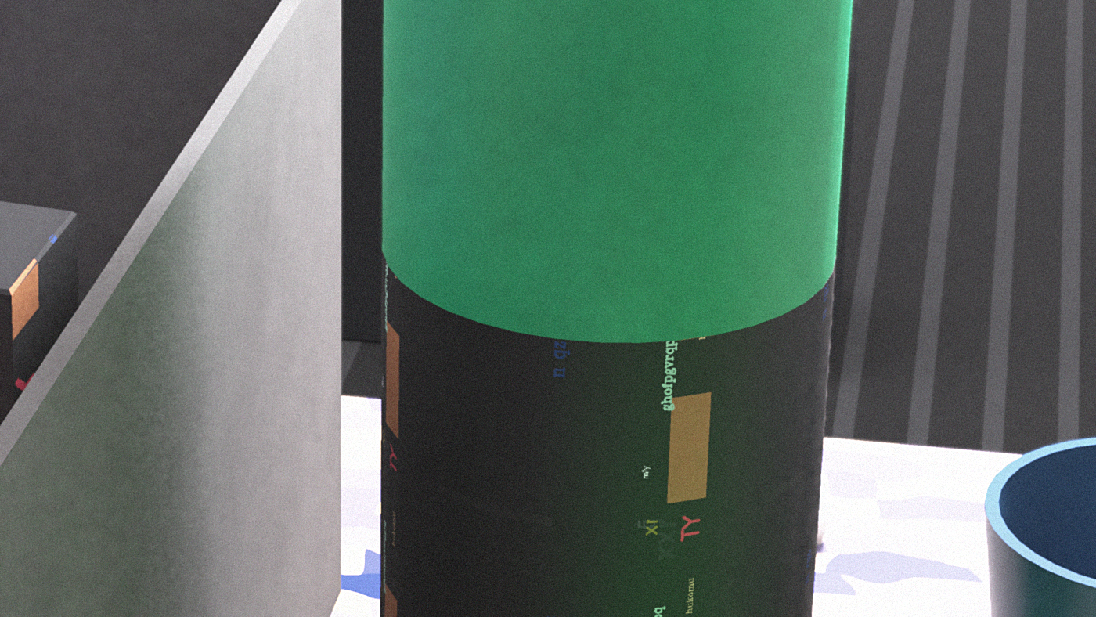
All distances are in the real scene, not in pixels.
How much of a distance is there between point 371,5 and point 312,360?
1.892m

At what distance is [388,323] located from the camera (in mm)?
667

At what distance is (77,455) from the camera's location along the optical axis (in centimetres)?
59.9

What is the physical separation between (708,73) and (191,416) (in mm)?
135

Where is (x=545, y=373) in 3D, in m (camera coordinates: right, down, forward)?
(-0.001, 0.012, 0.639)

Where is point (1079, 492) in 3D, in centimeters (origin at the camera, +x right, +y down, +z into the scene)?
(11.6, 4.0, 75.9)

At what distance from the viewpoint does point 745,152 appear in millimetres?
626

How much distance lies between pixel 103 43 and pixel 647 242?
0.221m

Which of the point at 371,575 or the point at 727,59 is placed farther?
the point at 371,575

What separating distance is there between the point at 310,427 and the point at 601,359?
0.593ft

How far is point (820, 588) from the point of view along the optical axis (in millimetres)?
868

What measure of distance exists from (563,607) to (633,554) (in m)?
0.018

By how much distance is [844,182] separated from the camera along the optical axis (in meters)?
2.759

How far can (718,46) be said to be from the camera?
2.013ft

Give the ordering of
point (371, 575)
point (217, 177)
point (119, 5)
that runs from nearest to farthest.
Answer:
point (217, 177)
point (119, 5)
point (371, 575)

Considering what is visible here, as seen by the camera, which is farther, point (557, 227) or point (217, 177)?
point (217, 177)

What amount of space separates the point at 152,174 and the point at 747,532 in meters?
0.216

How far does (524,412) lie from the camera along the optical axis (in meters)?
0.643

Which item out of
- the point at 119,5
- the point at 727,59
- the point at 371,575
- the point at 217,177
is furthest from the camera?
the point at 371,575

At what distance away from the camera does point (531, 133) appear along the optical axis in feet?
2.034

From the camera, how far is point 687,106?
0.616 meters

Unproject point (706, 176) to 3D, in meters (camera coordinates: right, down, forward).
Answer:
(0.028, -0.024, 0.624)

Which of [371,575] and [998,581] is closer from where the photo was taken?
[998,581]
